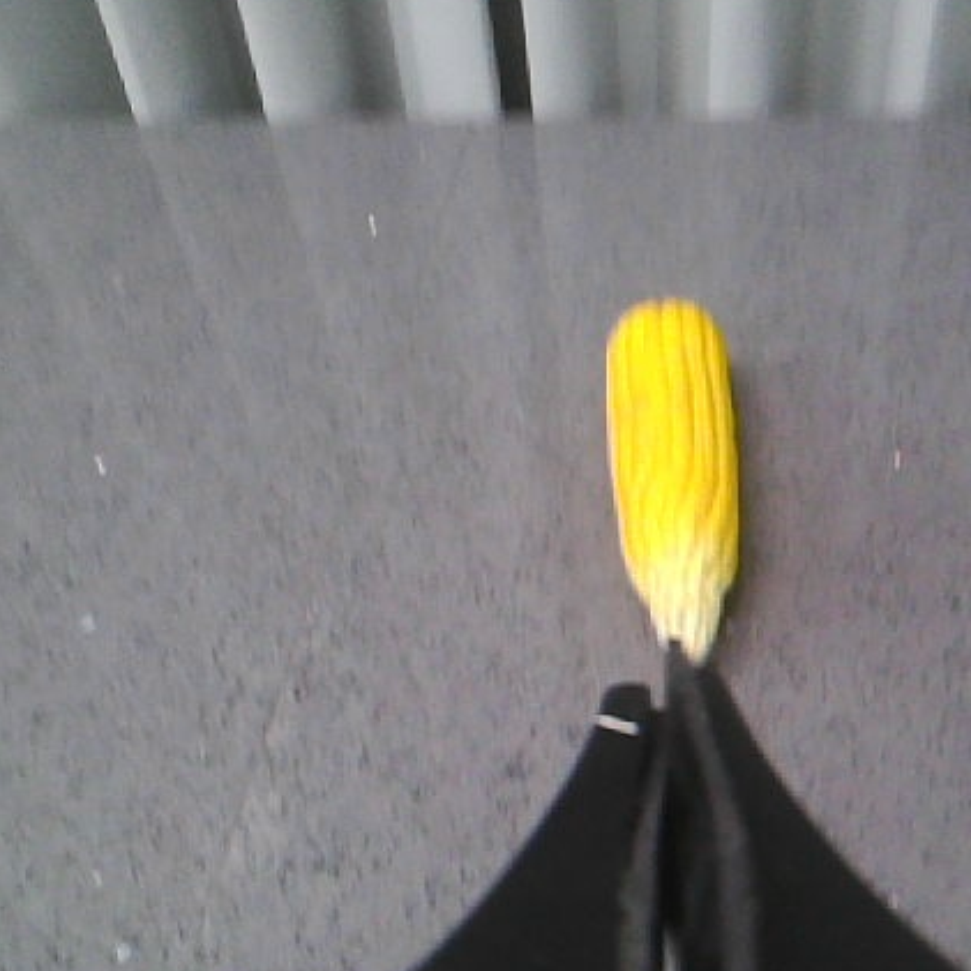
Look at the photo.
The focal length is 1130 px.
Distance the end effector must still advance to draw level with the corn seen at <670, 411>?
Roughly 309 millimeters.
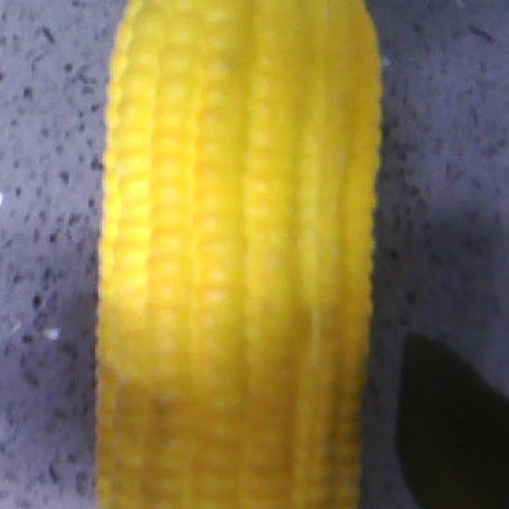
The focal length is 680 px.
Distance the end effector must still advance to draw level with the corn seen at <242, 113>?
Roughly 10 millimeters.
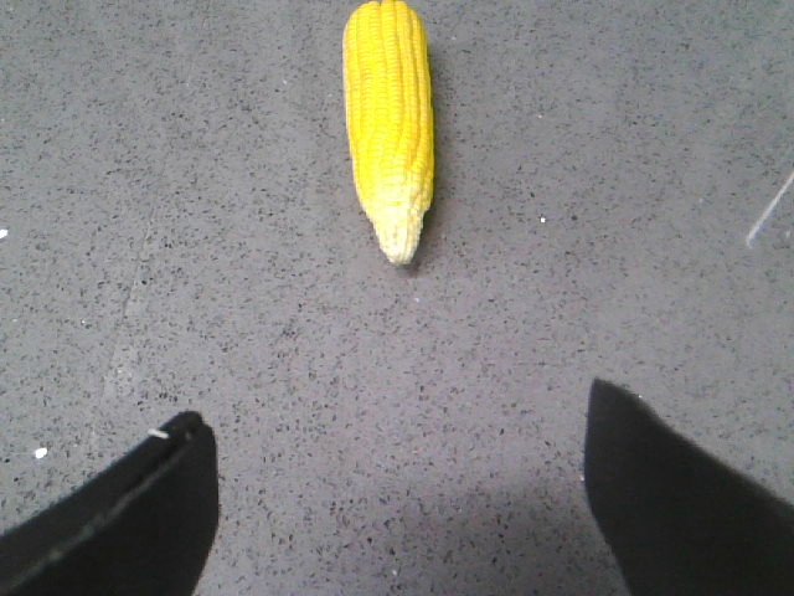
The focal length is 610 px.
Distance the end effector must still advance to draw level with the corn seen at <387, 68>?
Roughly 262 millimeters.
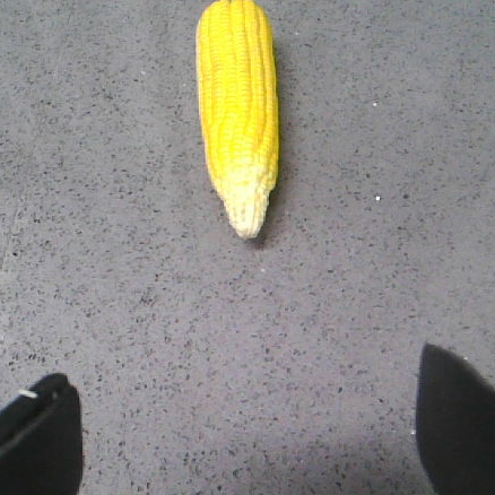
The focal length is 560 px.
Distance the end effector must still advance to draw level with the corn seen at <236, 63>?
Roughly 261 millimeters.
